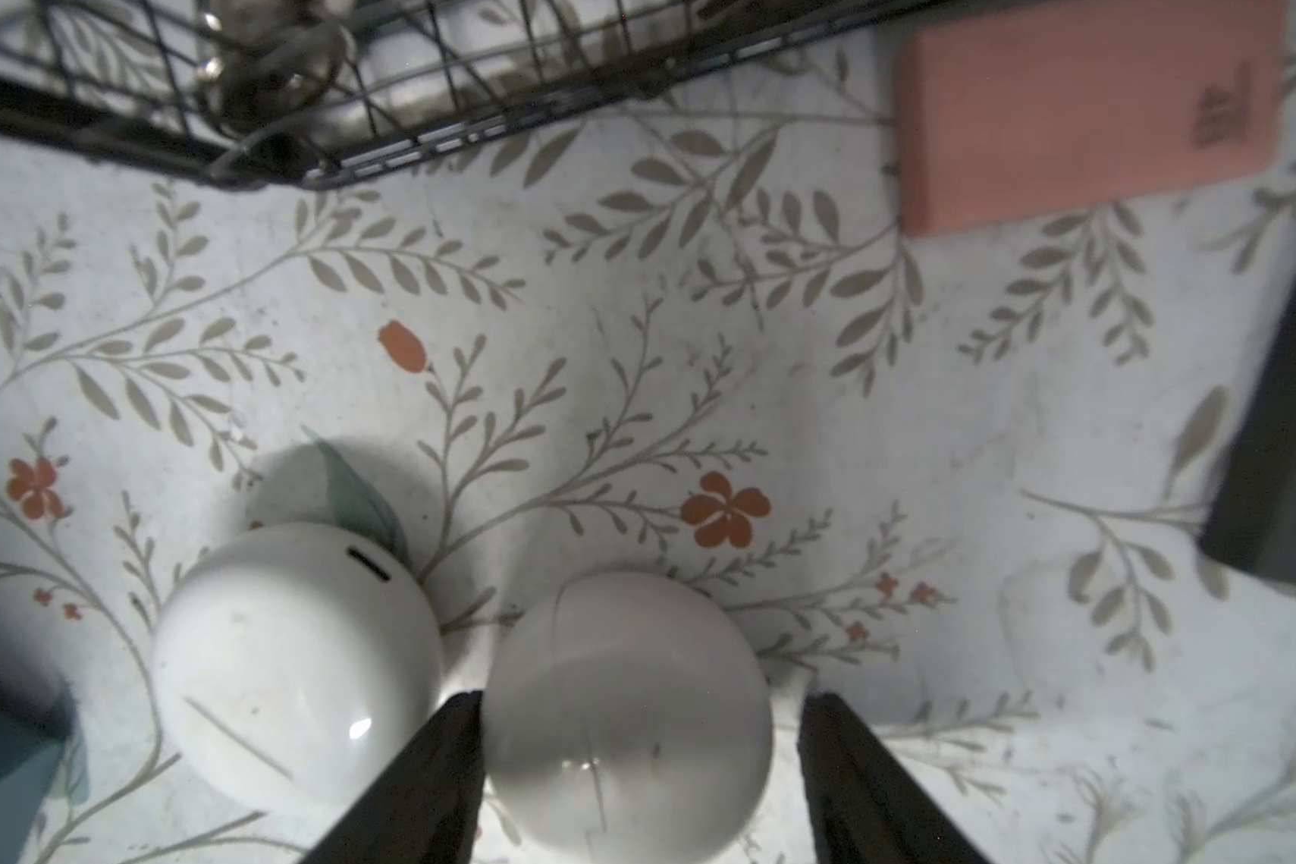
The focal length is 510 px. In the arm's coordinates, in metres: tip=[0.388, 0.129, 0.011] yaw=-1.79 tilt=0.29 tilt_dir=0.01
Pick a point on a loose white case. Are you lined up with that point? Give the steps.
Loose white case: at (298, 669)
Where the gripper would land: (652, 720)
Error right in the image ~ -0.057 m
Error up in the image ~ 0.016 m
Image right, in the arm's axes = (cos(yaw), sin(yaw)) = (cos(-1.79), sin(-1.79)) = (-0.217, -0.976)
Image up, in the arm's axes = (-sin(yaw), cos(yaw)) = (0.976, -0.217)
Move = error right * image right + error up * image up = -0.057 * (-0.217, -0.976) + 0.016 * (0.976, -0.217) = (0.028, 0.052) m
Target = tip + move = (0.388, 0.129) + (0.028, 0.052) = (0.416, 0.181) m
Distance to move = sqrt(0.028**2 + 0.052**2) = 0.059 m
Lined up (within 0.02 m)? 0.059 >= 0.02, so no
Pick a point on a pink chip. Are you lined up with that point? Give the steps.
Pink chip: at (1085, 102)
Where the gripper would land: (652, 720)
Error right in the image ~ 0.057 m
Error up in the image ~ 0.096 m
Image right, in the arm's axes = (cos(yaw), sin(yaw)) = (cos(-1.79), sin(-1.79)) = (-0.217, -0.976)
Image up, in the arm's axes = (-sin(yaw), cos(yaw)) = (0.976, -0.217)
Move = error right * image right + error up * image up = 0.057 * (-0.217, -0.976) + 0.096 * (0.976, -0.217) = (0.081, -0.076) m
Target = tip + move = (0.388, 0.129) + (0.081, -0.076) = (0.469, 0.053) m
Distance to move = sqrt(0.081**2 + (-0.076)**2) = 0.111 m
Lined up (within 0.02 m)? 0.111 >= 0.02, so no
